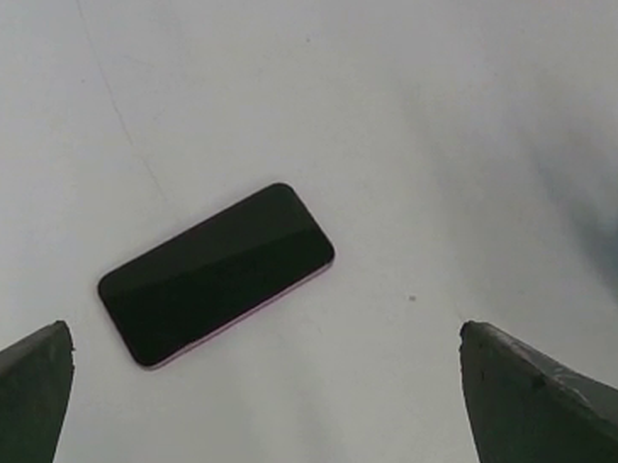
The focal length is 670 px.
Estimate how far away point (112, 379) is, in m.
0.41
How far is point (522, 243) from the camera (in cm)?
45.1
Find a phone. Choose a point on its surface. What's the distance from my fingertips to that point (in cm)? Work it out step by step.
Where the fingertips would meet: pixel (264, 338), depth ≈ 14.9 cm
Phone: pixel (177, 295), depth ≈ 42.6 cm
Forward = object depth - fingertip depth = 42.6 - 14.9 = 27.7 cm
Right of the fingertips ≈ -5.9 cm
Down from the fingertips ≈ 0.6 cm
Distance = √(forward² + right² + down²) = √(27.7² + (-5.9)² + 0.6²) = 28.3 cm
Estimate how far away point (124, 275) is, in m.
0.43
